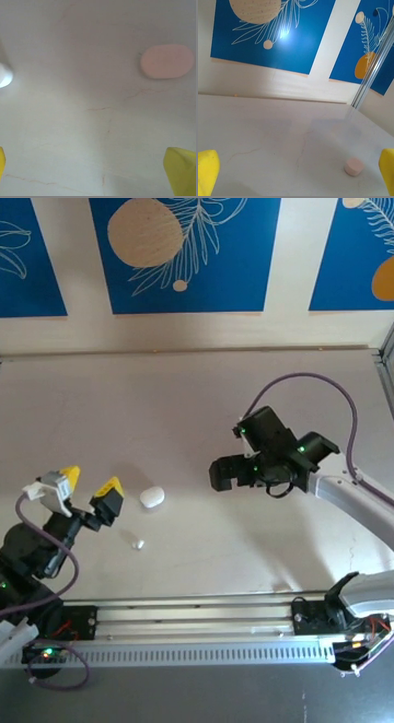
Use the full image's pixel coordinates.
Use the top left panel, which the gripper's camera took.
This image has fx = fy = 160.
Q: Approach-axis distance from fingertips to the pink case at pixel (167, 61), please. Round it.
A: 13 cm
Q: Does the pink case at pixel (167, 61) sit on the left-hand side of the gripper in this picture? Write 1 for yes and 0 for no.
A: 0
